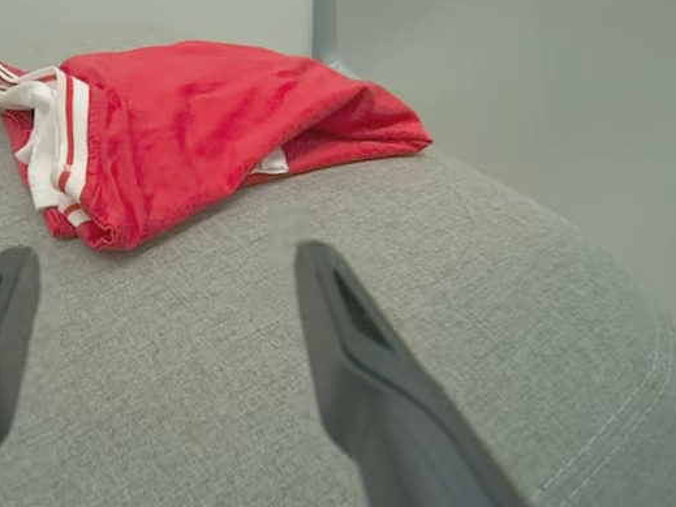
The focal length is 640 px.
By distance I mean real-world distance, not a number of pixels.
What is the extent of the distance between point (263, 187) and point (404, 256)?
0.240 feet

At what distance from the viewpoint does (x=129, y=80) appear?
313 mm

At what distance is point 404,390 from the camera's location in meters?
0.08

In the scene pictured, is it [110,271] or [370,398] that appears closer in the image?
[370,398]

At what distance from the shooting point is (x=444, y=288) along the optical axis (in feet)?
0.93

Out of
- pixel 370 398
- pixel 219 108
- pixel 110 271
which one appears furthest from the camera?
pixel 219 108

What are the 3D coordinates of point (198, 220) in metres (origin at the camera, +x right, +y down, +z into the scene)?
(-0.062, -0.014, 0.290)

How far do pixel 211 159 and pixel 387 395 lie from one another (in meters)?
0.23

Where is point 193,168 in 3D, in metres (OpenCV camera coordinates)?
(-0.065, -0.039, 0.292)

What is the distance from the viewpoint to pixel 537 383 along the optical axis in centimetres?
25.6

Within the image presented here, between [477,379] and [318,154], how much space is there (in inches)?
5.30

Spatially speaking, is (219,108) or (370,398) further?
(219,108)

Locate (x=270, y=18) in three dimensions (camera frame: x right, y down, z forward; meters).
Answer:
(-0.098, -0.356, 0.980)

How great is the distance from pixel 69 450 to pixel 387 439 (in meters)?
0.16

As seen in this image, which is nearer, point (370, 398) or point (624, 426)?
point (370, 398)

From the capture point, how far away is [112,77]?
30.8cm

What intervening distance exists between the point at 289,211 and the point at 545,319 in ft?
0.36

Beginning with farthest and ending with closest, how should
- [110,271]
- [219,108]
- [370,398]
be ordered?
1. [219,108]
2. [110,271]
3. [370,398]

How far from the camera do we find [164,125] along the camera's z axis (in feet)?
0.98

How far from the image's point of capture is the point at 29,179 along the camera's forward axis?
0.900 ft

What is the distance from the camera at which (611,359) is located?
0.899ft

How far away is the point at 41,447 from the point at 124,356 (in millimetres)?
44

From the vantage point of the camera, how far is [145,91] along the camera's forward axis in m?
0.31
